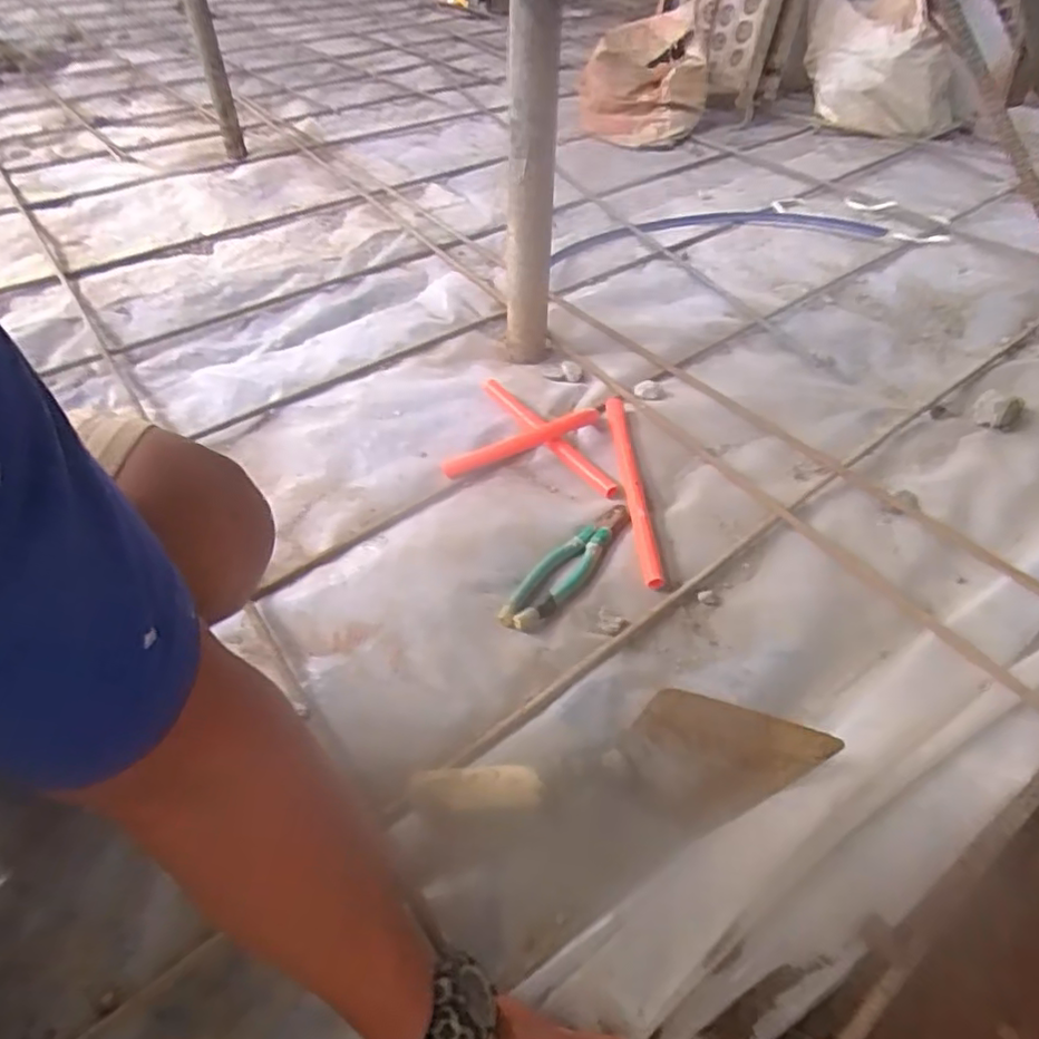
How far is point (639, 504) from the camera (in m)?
0.810
